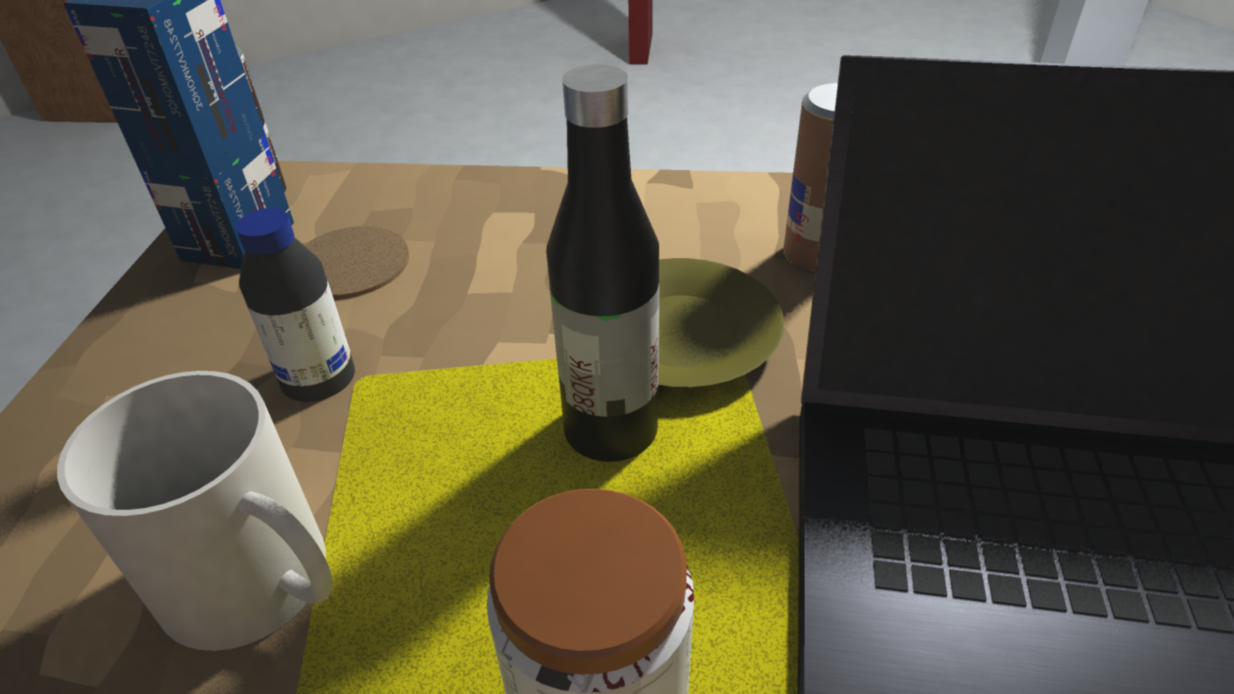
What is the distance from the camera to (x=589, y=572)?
314 mm

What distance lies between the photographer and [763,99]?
224.4 cm

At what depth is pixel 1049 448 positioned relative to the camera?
494 mm

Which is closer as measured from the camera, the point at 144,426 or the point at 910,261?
the point at 144,426

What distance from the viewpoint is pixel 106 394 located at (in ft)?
1.870

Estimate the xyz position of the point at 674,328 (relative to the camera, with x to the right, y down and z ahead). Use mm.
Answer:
(41, -13, 599)

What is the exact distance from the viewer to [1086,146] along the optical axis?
1.516ft

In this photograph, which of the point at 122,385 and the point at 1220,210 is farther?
the point at 122,385

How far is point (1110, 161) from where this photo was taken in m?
0.462

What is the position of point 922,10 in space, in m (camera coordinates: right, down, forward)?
(0.982, -1.084, 2.696)

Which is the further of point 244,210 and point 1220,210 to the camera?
point 244,210

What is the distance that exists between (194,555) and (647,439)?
0.829 feet

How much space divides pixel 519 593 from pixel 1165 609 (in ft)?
1.073

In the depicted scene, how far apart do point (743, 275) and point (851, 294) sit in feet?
0.426

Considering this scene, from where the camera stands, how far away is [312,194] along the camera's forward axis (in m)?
0.760

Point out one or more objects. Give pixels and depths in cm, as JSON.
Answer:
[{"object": "box", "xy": [183, 117], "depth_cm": 58.7}, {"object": "coaster", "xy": [360, 259], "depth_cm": 67.4}]

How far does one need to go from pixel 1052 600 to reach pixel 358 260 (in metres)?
0.533

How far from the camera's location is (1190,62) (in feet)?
7.689
